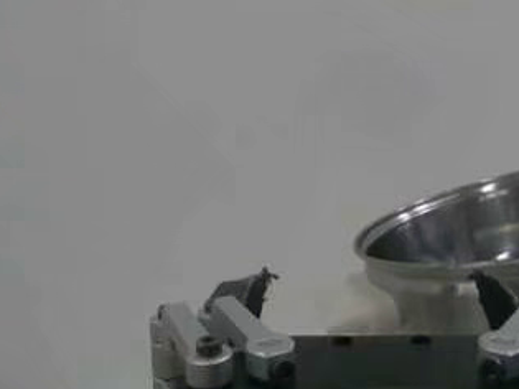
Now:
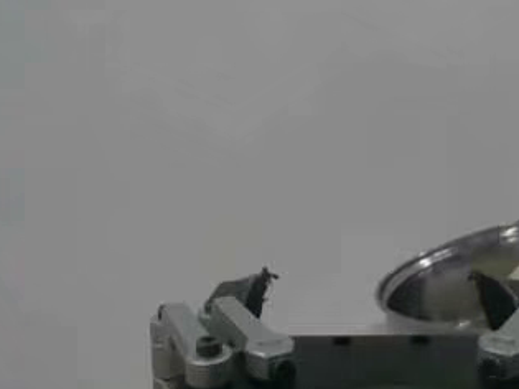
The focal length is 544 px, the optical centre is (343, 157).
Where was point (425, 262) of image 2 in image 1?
[405, 217]
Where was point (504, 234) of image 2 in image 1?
[483, 190]
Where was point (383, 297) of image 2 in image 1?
[361, 248]
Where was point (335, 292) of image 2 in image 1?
[317, 255]
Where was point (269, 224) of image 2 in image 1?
[251, 189]
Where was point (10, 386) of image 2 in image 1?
out of view
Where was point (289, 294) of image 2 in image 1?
[271, 258]
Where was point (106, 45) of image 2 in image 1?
[81, 8]
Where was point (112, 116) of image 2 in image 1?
[90, 81]
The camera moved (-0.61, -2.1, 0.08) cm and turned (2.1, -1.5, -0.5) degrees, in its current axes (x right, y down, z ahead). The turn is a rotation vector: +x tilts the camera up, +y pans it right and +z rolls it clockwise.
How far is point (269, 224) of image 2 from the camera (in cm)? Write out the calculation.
Same point in image 1: (251, 189)
Lens distortion: small
With the camera's turn undone = (251, 189) rotated by (-2.1, 1.5, 0.5) degrees = (265, 208)
Shift in y = 208 - 224 = -16 px
Pixels from centre = 208 - 157 = 51 px
Depth = (focal length * move down - pixels from centre * move ahead) / shift = (544 * (-2.1) - 51 * 0.08) / (-16) = (-1142.4 - 4.08) / (-16) = -1146.48 / (-16) = 71.7 cm
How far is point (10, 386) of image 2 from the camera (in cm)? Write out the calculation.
Same point in image 1: out of view, so can't triangulate
Depth ~ 69.9 cm
